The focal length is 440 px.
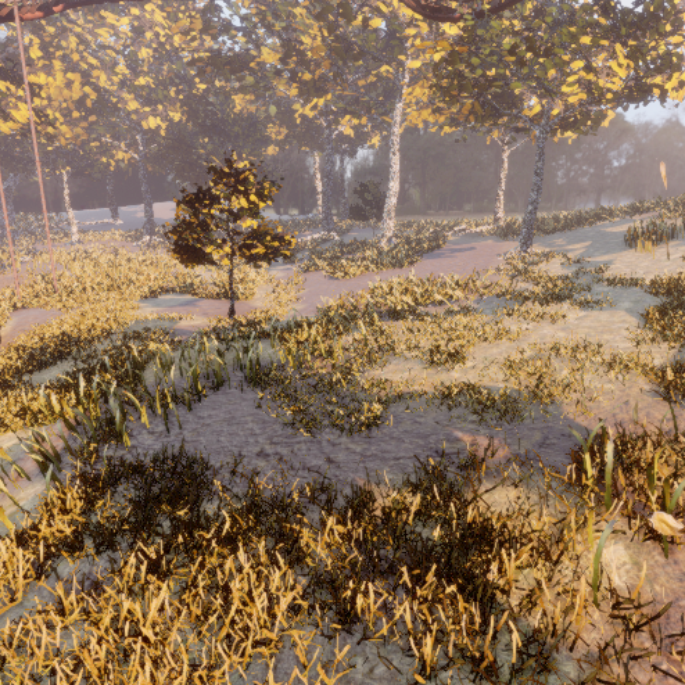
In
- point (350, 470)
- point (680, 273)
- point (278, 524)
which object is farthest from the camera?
point (680, 273)

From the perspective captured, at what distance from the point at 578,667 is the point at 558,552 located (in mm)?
1368

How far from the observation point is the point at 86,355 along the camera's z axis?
18.4 m

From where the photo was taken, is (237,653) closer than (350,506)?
Yes

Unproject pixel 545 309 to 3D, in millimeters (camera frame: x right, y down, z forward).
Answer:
(7135, -1158, 15018)

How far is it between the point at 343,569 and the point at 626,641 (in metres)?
3.09

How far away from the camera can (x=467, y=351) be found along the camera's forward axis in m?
12.5

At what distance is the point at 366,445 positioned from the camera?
8.53 m

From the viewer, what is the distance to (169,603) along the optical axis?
18.1 ft

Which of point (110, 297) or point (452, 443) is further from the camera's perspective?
point (110, 297)

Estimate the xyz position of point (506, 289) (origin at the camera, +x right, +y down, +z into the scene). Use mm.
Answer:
(7298, -2383, 19024)

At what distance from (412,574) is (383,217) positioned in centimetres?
4142

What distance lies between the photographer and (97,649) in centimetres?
498

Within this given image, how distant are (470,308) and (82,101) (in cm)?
5951

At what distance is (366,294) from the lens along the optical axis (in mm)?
20349

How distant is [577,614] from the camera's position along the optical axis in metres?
4.35

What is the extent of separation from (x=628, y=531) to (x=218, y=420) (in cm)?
838

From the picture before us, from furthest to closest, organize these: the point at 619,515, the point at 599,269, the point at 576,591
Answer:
the point at 599,269 → the point at 619,515 → the point at 576,591

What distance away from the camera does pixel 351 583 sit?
5.08 m

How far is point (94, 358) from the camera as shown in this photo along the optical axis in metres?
17.9

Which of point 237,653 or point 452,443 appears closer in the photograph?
point 237,653

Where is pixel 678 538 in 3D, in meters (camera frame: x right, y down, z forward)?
(3.76, 2.18, 4.85)

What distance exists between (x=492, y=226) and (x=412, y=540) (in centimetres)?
3924
